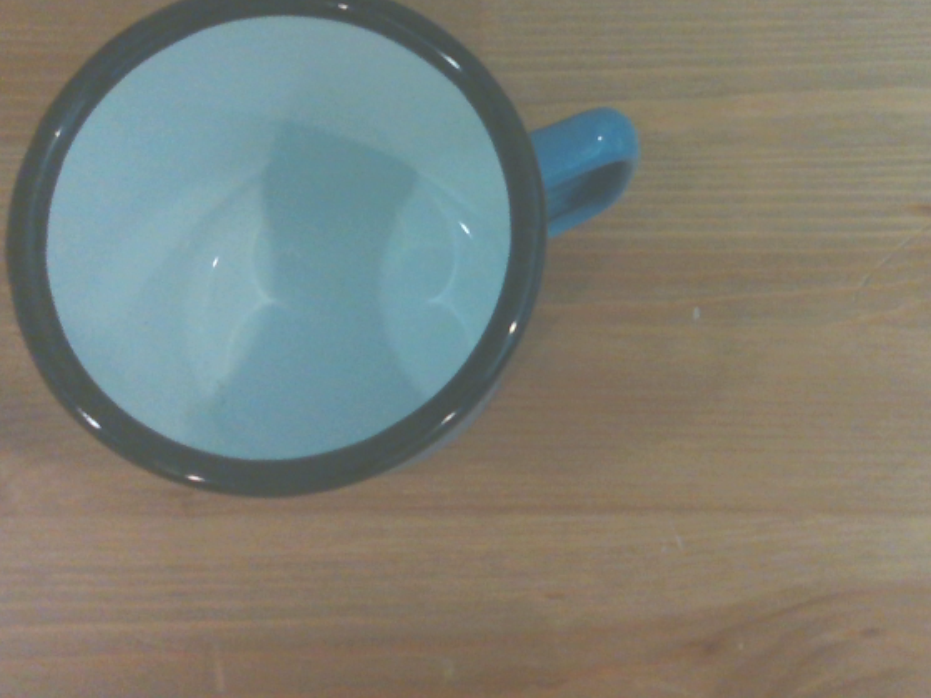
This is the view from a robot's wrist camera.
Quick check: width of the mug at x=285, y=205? Best guess: 3.5 in.
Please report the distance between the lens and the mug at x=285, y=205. I'd say 9.7 in.
